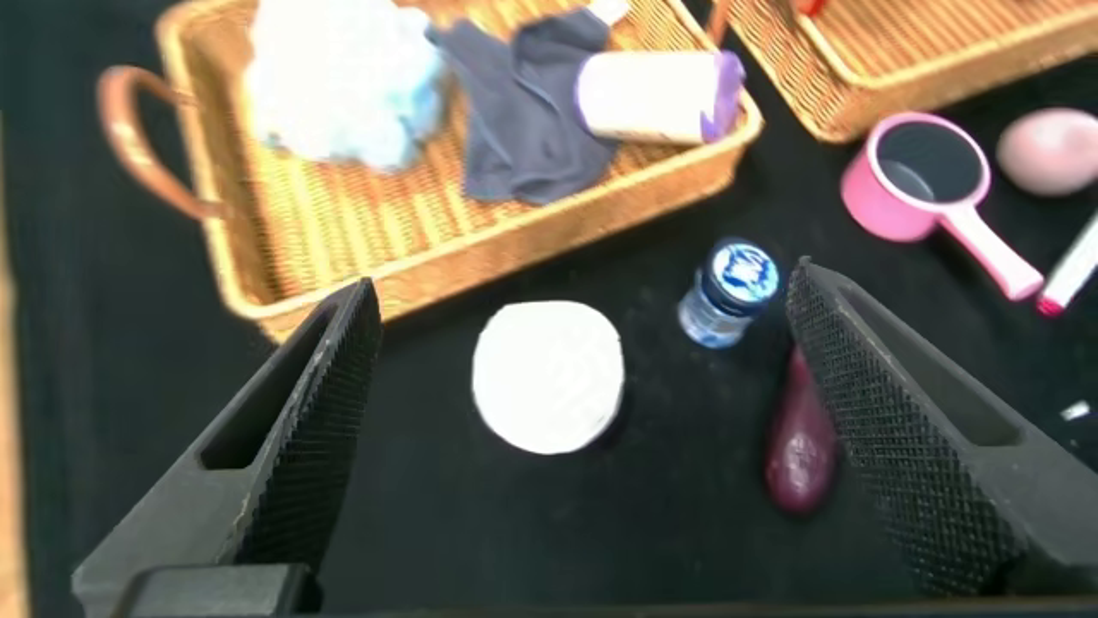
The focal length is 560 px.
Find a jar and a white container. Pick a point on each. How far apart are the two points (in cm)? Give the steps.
Jar: pixel (731, 294), depth ≈ 34.0 cm
White container: pixel (548, 376), depth ≈ 37.9 cm
Difference in the image plane ≈ 12.5 cm
Depth difference = 37.9 - 34.0 = 3.9 cm
Total distance = sqrt(difference in the image plane^2 + depth difference^2) = sqrt(12.5^2 + 3.9^2) = 13.1 cm
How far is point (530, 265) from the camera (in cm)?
43.7
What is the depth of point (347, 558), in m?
0.35
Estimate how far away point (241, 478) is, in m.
0.07
